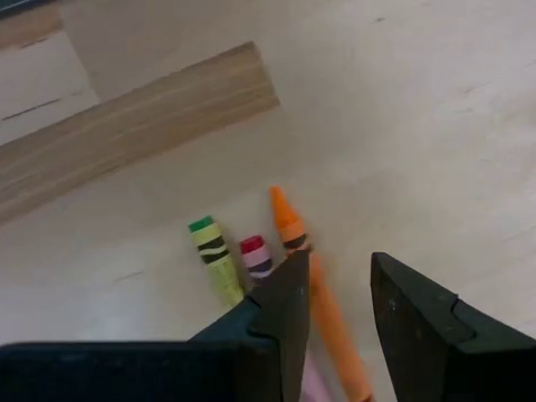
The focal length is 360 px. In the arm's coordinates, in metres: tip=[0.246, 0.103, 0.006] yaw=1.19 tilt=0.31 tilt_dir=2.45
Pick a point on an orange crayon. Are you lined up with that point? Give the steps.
Orange crayon: pixel (292, 232)
Spot straight below the gripper: (334, 257)
Offset right in the picture ≈ -0.014 m
Offset up in the picture ≈ 0.009 m
Picture right, in the arm's axes = (cos(yaw), sin(yaw)) = (cos(1.19), sin(1.19)) = (0.372, 0.928)
Picture up, in the arm's axes = (-sin(yaw), cos(yaw)) = (-0.928, 0.372)
Move = offset right * picture right + offset up * picture up = -0.014 * (0.372, 0.928) + 0.009 * (-0.928, 0.372) = (-0.014, -0.010) m
New position = tip + move = (0.246, 0.103) + (-0.014, -0.010) = (0.232, 0.093) m
Length of the move = sqrt((-0.014)^2 + (-0.010)^2) = 0.017 m
Lined up (within 0.02 m)? 0.017 < 0.02, so yes
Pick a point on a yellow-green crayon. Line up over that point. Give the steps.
Yellow-green crayon: pixel (208, 239)
Spot straight below the gripper: (334, 257)
Offset right in the picture ≈ -0.041 m
Offset up in the picture ≈ 0.008 m
Picture right, in the arm's axes = (cos(yaw), sin(yaw)) = (cos(1.19), sin(1.19)) = (0.372, 0.928)
Picture up, in the arm's axes = (-sin(yaw), cos(yaw)) = (-0.928, 0.372)
Move = offset right * picture right + offset up * picture up = -0.041 * (0.372, 0.928) + 0.008 * (-0.928, 0.372) = (-0.023, -0.035) m
New position = tip + move = (0.246, 0.103) + (-0.023, -0.035) = (0.223, 0.068) m
Length of the move = sqrt((-0.023)^2 + (-0.035)^2) = 0.042 m
Lined up before moving (within 0.02 m)? 0.042 >= 0.02, so no
